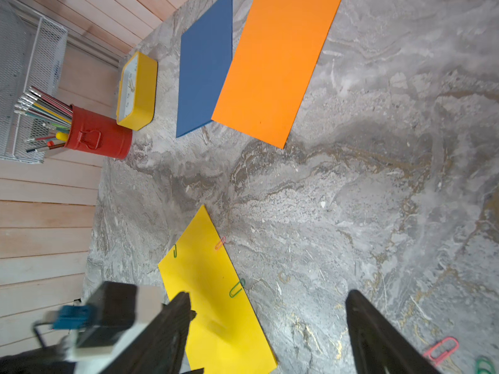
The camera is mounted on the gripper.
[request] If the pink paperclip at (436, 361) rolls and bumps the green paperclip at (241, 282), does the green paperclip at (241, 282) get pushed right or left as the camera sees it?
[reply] Left
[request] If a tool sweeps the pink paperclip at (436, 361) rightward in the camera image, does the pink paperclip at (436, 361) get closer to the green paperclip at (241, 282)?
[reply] No
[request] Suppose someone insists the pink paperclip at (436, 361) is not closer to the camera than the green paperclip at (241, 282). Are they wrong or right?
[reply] Wrong
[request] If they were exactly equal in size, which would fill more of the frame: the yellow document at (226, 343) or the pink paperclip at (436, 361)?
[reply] The pink paperclip
